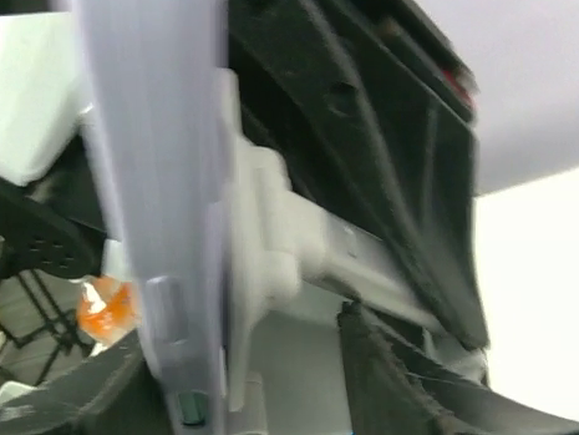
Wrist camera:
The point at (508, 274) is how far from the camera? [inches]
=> 21.8 in
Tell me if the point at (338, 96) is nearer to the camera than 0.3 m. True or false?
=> True
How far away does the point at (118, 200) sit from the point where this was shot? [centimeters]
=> 8.2 cm
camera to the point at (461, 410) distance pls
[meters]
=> 0.075 m
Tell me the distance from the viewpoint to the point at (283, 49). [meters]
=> 0.146 m
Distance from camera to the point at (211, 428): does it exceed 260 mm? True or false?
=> False
